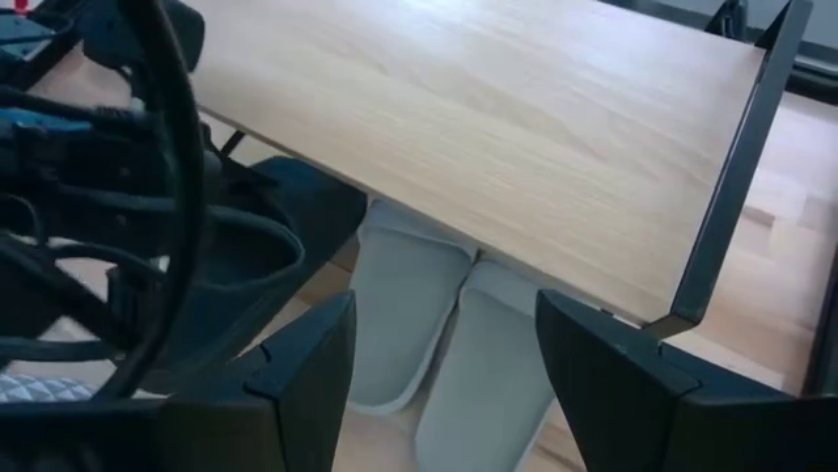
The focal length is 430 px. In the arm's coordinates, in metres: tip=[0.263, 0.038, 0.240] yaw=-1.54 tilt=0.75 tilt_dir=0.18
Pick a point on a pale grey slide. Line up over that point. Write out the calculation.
Pale grey slide: pixel (492, 395)
Spot straight below the gripper: (474, 372)
Offset right in the picture ≈ 0.013 m
Offset up in the picture ≈ -0.016 m
Picture right, in the arm's axes = (cos(yaw), sin(yaw)) = (cos(-1.54), sin(-1.54)) = (0.031, -1.000)
Picture up, in the arm's axes = (-sin(yaw), cos(yaw)) = (1.000, 0.031)
Move = offset right × picture right + offset up × picture up = 0.013 × (0.031, -1.000) + (-0.016) × (1.000, 0.031) = (-0.016, -0.013) m
Target = tip + move = (0.263, 0.038) + (-0.016, -0.013) = (0.247, 0.025) m
Distance to move = √((-0.016)² + (-0.013)²) = 0.021 m
Lined up already (within 0.02 m)? 0.021 ≥ 0.02, so no
